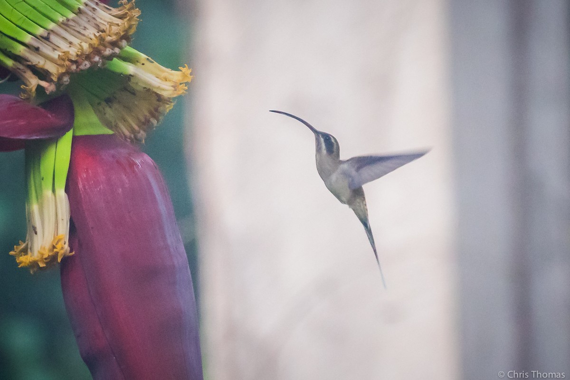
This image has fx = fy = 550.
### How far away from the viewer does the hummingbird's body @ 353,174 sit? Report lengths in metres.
Its depth is about 0.376 metres.

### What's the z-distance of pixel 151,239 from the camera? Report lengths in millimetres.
About 362 millimetres from the camera.

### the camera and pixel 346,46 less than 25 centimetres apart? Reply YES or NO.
NO

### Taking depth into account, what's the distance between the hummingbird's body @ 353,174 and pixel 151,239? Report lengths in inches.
5.5 inches

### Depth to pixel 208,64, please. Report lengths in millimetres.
About 376 millimetres from the camera.

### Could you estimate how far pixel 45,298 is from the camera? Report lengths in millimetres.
It's 362 millimetres away.

